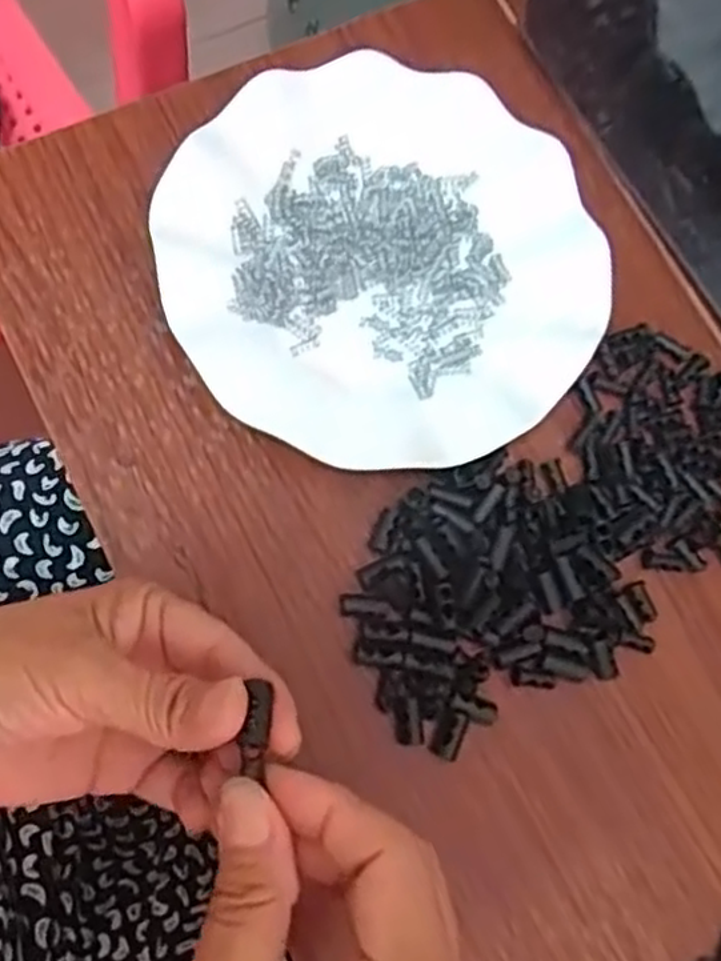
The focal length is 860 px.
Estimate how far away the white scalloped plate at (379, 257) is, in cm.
36.6
